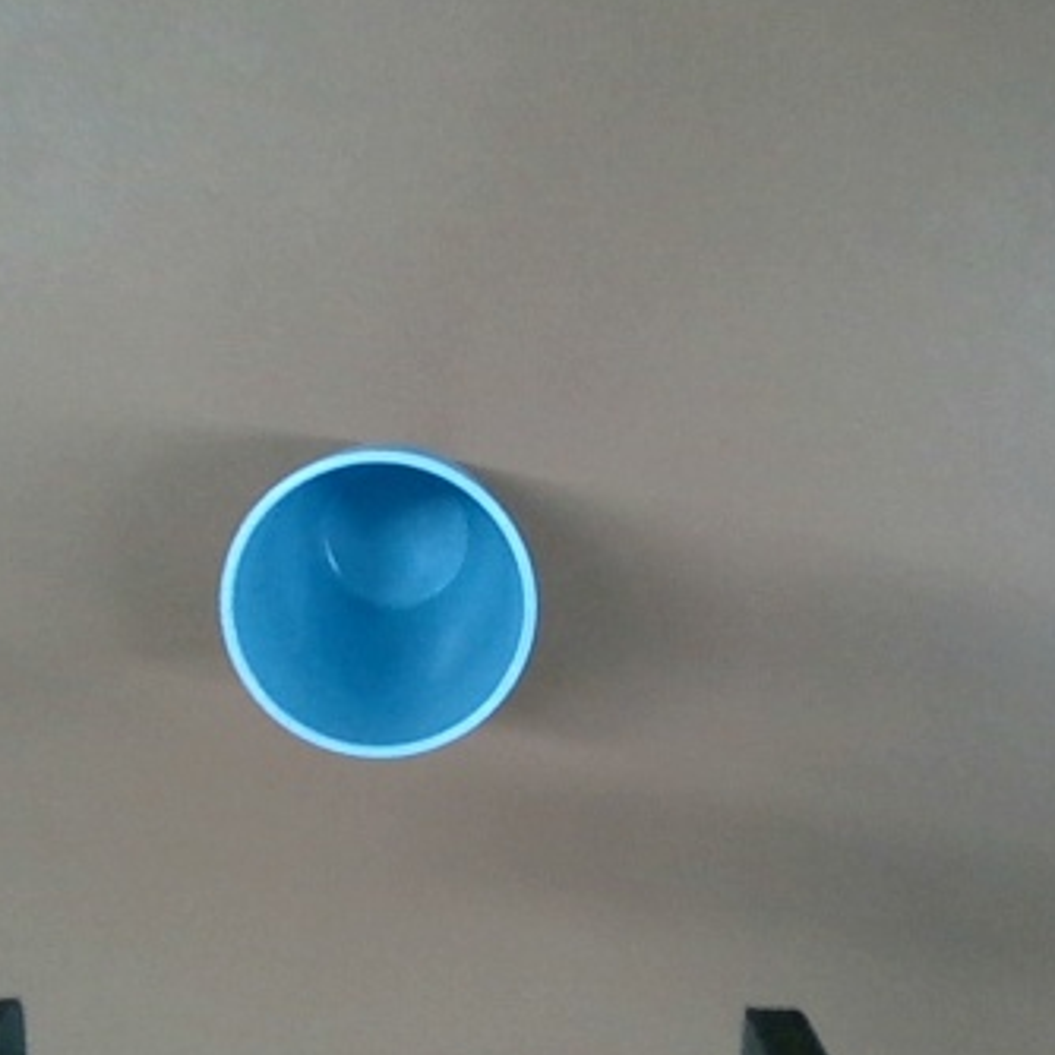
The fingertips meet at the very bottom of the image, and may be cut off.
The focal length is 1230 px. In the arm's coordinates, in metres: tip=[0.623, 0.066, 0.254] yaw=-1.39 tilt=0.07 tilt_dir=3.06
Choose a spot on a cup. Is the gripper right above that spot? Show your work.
Cup: at (380, 585)
Where the gripper would land: (441, 695)
Offset right in the picture ≈ -0.024 m
Offset up in the picture ≈ 0.015 m
Picture right, in the arm's axes = (cos(yaw), sin(yaw)) = (cos(-1.39), sin(-1.39)) = (0.180, -0.984)
Picture up, in the arm's axes = (-sin(yaw), cos(yaw)) = (0.984, 0.180)
Move = offset right × picture right + offset up × picture up = -0.024 × (0.180, -0.984) + 0.015 × (0.984, 0.180) = (0.010, 0.026) m
New position = tip + move = (0.623, 0.066) + (0.010, 0.026) = (0.633, 0.092) m
Distance to move = √(0.010² + 0.026²) = 0.028 m
Lined up (within 0.02 m)? 0.028 ≥ 0.02, so no
